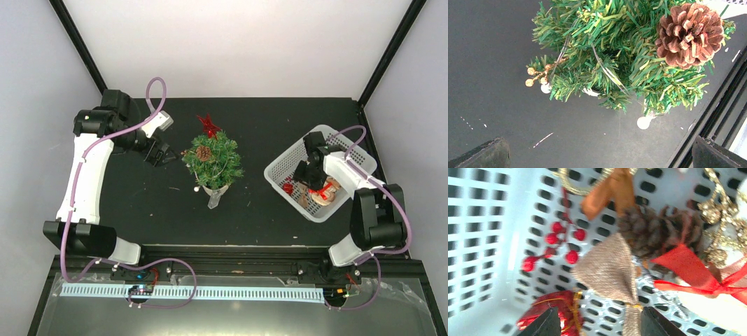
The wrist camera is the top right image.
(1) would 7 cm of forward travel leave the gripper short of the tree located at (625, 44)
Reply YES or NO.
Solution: YES
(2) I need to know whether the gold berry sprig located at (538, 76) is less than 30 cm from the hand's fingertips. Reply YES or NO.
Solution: YES
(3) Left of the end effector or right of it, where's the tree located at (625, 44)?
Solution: right
